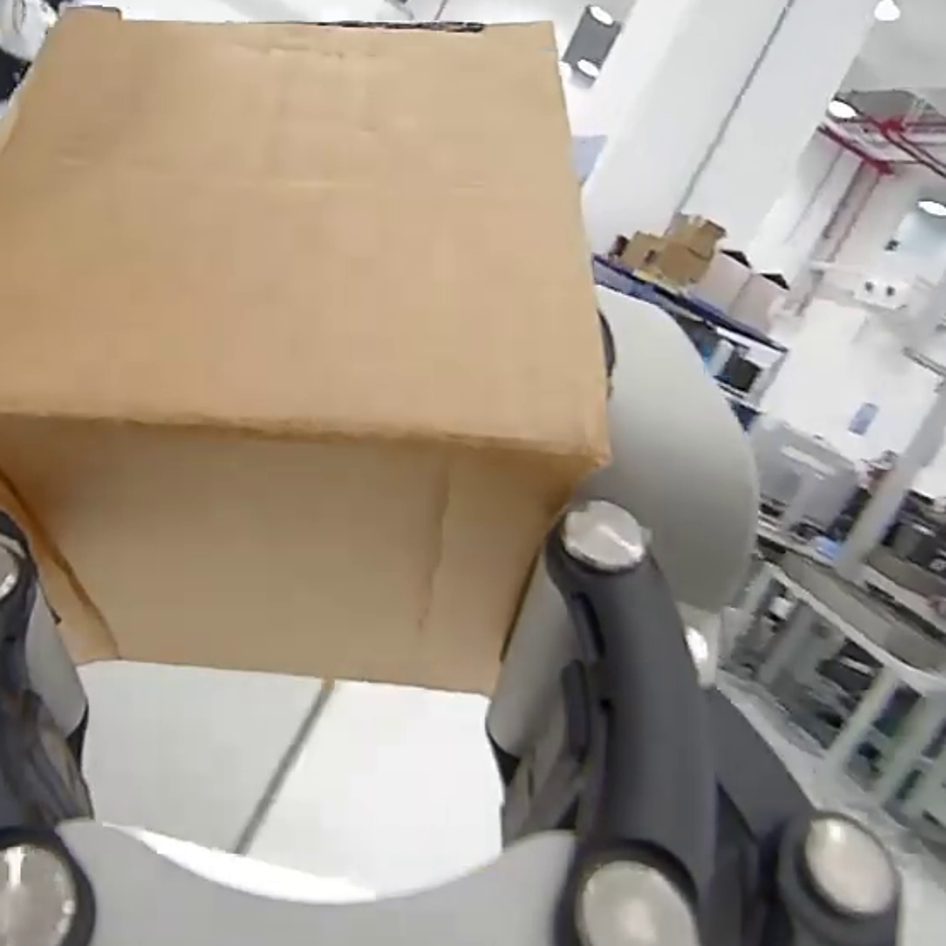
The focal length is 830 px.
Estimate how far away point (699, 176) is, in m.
5.309
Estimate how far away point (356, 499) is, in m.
0.093
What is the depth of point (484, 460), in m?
0.085
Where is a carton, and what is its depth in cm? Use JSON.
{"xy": [255, 291], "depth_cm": 9.3}
